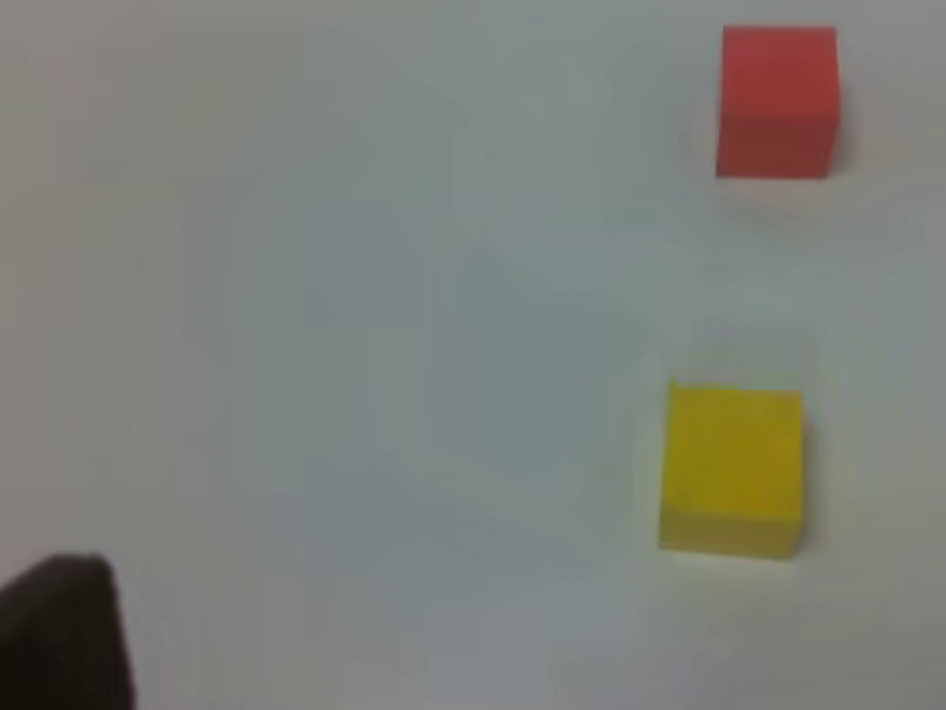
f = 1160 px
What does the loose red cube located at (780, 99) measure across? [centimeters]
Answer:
4.1
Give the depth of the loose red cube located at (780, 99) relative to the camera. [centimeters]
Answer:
40.6
